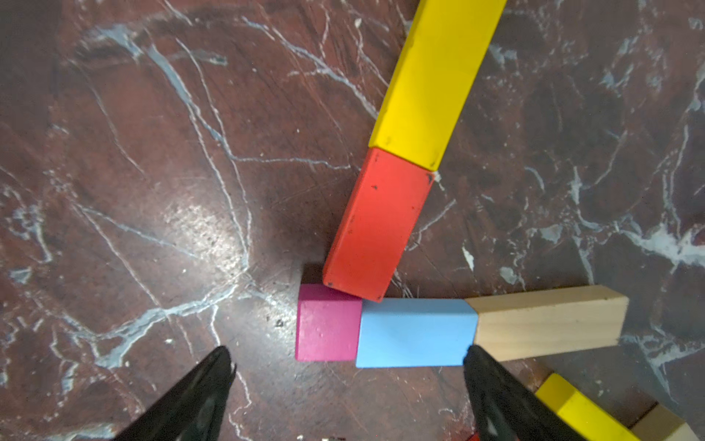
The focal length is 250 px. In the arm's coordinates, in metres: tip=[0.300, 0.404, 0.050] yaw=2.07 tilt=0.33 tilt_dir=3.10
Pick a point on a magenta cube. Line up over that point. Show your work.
Magenta cube: at (327, 324)
Going straight down, the gripper lands at: (340, 324)
Offset right in the picture ≈ -0.007 m
Offset up in the picture ≈ 0.000 m
Picture right, in the arm's axes = (cos(yaw), sin(yaw)) = (cos(2.07), sin(2.07)) = (-0.479, 0.878)
Picture up, in the arm's axes = (-sin(yaw), cos(yaw)) = (-0.878, -0.479)
Move = offset right × picture right + offset up × picture up = -0.007 × (-0.479, 0.878) + 0.000 × (-0.878, -0.479) = (0.003, -0.006) m
Goal = tip + move = (0.300, 0.404) + (0.003, -0.006) = (0.303, 0.398) m
Length of the move = √(0.003² + (-0.006)²) = 0.007 m
Lined up before the move (within 0.02 m)? 0.007 < 0.02, so yes
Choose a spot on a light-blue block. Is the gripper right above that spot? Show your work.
Light-blue block: at (415, 332)
Going straight down, the gripper lands at: (340, 324)
Offset right in the picture ≈ 0.037 m
Offset up in the picture ≈ -0.008 m
Picture right, in the arm's axes = (cos(yaw), sin(yaw)) = (cos(2.07), sin(2.07)) = (-0.479, 0.878)
Picture up, in the arm's axes = (-sin(yaw), cos(yaw)) = (-0.878, -0.479)
Move = offset right × picture right + offset up × picture up = 0.037 × (-0.479, 0.878) + (-0.008) × (-0.878, -0.479) = (-0.011, 0.036) m
Goal = tip + move = (0.300, 0.404) + (-0.011, 0.036) = (0.289, 0.440) m
Length of the move = √((-0.011)² + 0.036²) = 0.038 m
Lined up (within 0.02 m)? 0.038 ≥ 0.02, so no
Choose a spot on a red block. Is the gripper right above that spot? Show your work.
Red block: at (378, 225)
Going straight down, the gripper lands at: (340, 324)
Offset right in the picture ≈ 0.016 m
Offset up in the picture ≈ 0.044 m
Picture right, in the arm's axes = (cos(yaw), sin(yaw)) = (cos(2.07), sin(2.07)) = (-0.479, 0.878)
Picture up, in the arm's axes = (-sin(yaw), cos(yaw)) = (-0.878, -0.479)
Move = offset right × picture right + offset up × picture up = 0.016 × (-0.479, 0.878) + 0.044 × (-0.878, -0.479) = (-0.046, -0.007) m
Goal = tip + move = (0.300, 0.404) + (-0.046, -0.007) = (0.254, 0.397) m
Length of the move = √((-0.046)² + (-0.007)²) = 0.047 m
Lined up (within 0.02 m)? 0.047 ≥ 0.02, so no
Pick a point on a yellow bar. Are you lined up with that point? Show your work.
Yellow bar: at (434, 76)
Going straight down, the gripper lands at: (340, 324)
Offset right in the picture ≈ 0.036 m
Offset up in the picture ≈ 0.100 m
Picture right, in the arm's axes = (cos(yaw), sin(yaw)) = (cos(2.07), sin(2.07)) = (-0.479, 0.878)
Picture up, in the arm's axes = (-sin(yaw), cos(yaw)) = (-0.878, -0.479)
Move = offset right × picture right + offset up × picture up = 0.036 × (-0.479, 0.878) + 0.100 × (-0.878, -0.479) = (-0.105, -0.016) m
Goal = tip + move = (0.300, 0.404) + (-0.105, -0.016) = (0.195, 0.388) m
Length of the move = √((-0.105)² + (-0.016)²) = 0.106 m
Lined up (within 0.02 m)? 0.106 ≥ 0.02, so no
